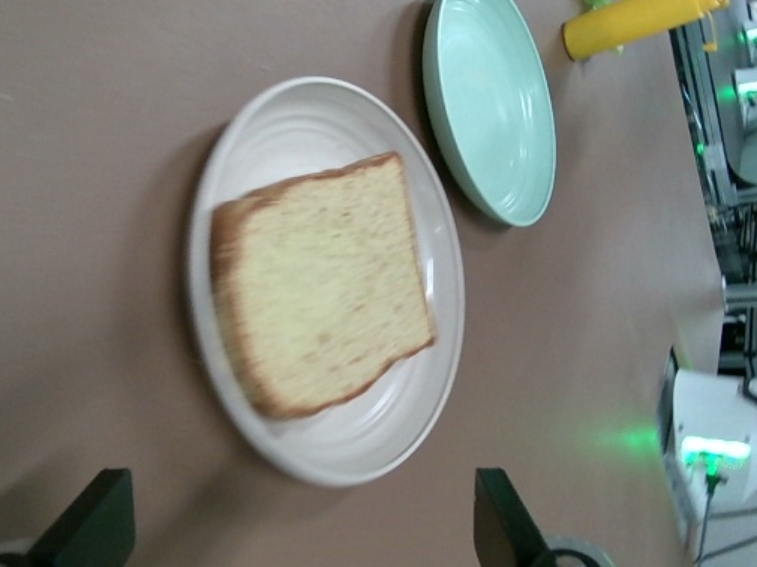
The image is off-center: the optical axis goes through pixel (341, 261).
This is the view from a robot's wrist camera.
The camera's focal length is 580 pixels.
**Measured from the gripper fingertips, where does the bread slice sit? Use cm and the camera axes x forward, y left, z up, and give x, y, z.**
[11.6, 0.2, 5.8]

